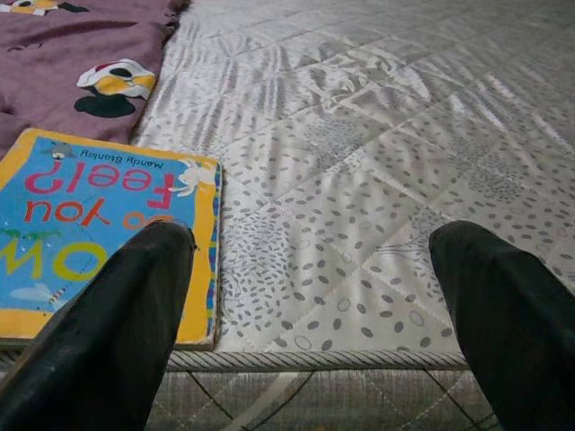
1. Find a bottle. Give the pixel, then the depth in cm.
can't see any bottle
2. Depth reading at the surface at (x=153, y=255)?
approx. 7.5 centimetres
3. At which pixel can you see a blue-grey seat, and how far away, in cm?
not in view
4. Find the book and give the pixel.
(x=100, y=224)
